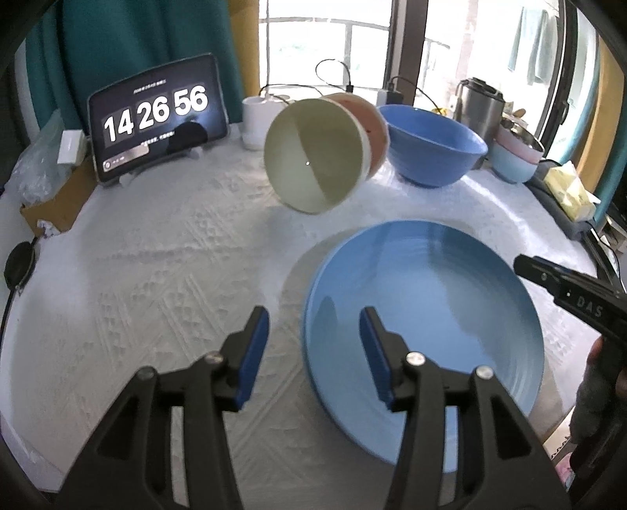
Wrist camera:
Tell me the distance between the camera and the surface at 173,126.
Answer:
I'd say 30.3 centimeters.
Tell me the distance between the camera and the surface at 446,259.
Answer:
I'd say 19.4 centimeters.
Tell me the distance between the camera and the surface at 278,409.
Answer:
I'd say 13.3 centimeters.
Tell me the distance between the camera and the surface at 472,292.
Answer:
I'd say 17.5 centimeters.
